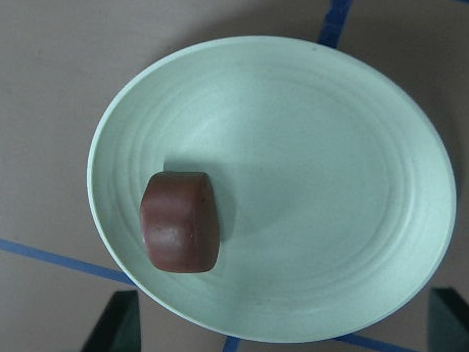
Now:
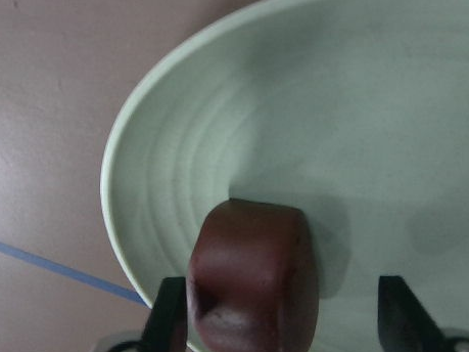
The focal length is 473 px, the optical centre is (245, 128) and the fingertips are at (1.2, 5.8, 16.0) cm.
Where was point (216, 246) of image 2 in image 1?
[157, 192]
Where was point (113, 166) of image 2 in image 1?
[96, 150]
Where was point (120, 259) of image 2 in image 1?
[94, 215]
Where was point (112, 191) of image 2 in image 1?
[94, 169]
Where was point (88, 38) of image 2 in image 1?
[82, 72]
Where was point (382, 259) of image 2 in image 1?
[254, 202]
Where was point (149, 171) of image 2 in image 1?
[115, 153]
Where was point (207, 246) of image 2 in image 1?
[151, 193]
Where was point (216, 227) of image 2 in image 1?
[156, 182]
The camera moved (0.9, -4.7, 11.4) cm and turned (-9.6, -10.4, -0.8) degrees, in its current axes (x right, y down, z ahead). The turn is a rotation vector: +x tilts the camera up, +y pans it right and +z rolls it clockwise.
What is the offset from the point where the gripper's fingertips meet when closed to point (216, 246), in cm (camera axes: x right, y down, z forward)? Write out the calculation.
In image 1: (157, 192)
Lens distortion: small
With the camera's turn undone = (157, 192) rotated by (9.6, 10.4, 0.8) degrees = (244, 111)
Parallax in y = 111 - 246 = -135 px
Pixels from centre = 111 - 128 = -17 px
Depth = (focal length * move down - pixels from centre * move ahead) / parallax = (473 * (-4.7) - (-17) * 11.4) / (-135) = (-2223.1 - (-193.8)) / (-135) = -2029.3 / (-135) = 15.0 cm
Right of the camera = (x - centre x) * depth / focal length = (216 - 245) * 15.0 / 473 = -0.9 cm
Down from the camera = (y - centre y) * depth / focal length = (246 - 128) * 15.0 / 473 = 3.7 cm
From the fingertips = (right, down, depth) - fingertips = (-0.9, 3.7, 15.0) - (1.2, 5.8, 16.0) = (-2.1, -2.1, -1.0) cm
If I closed now, would that point be between the fingertips? no
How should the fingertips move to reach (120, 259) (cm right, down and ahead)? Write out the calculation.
In image 1: (94, 215)
Lens distortion: small
With the camera's turn undone = (94, 215) rotated by (9.6, 10.4, 0.8) degrees = (186, 131)
Parallax in y = 131 - 259 = -128 px
Pixels from centre = 131 - 128 = 3 px
Depth = (focal length * move down - pixels from centre * move ahead) / parallax = (473 * (-4.7) - 3 * 11.4) / (-128) = (-2223.1 - 34.2) / (-128) = -2257.3 / (-128) = 17.6 cm
Right of the camera = (x - centre x) * depth / focal length = (120 - 245) * 17.6 / 473 = -4.7 cm
Down from the camera = (y - centre y) * depth / focal length = (259 - 128) * 17.6 / 473 = 4.9 cm
From the fingertips = (right, down, depth) - fingertips = (-4.7, 4.9, 17.6) - (1.2, 5.8, 16.0) = (-5.9, -0.9, 1.6) cm
If I closed now, would that point be between the fingertips? no
